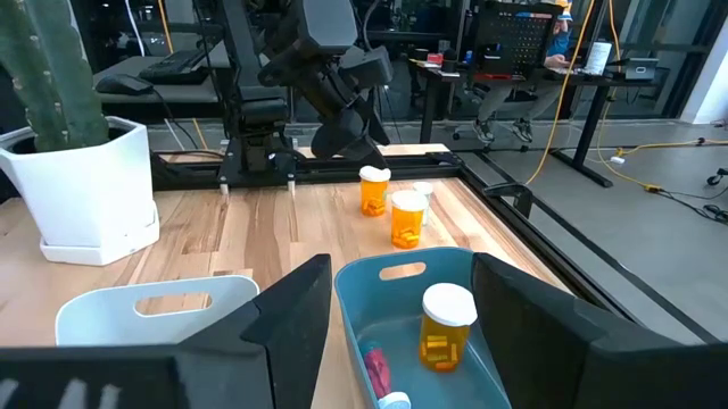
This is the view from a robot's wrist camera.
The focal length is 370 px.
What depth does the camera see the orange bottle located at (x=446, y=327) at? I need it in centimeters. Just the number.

29.7

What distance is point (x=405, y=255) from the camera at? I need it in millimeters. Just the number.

347

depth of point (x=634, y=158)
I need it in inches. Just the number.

137.8

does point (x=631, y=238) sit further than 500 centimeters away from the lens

no

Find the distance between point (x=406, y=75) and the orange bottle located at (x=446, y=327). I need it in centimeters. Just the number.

348.4

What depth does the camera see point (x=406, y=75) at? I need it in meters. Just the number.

3.507

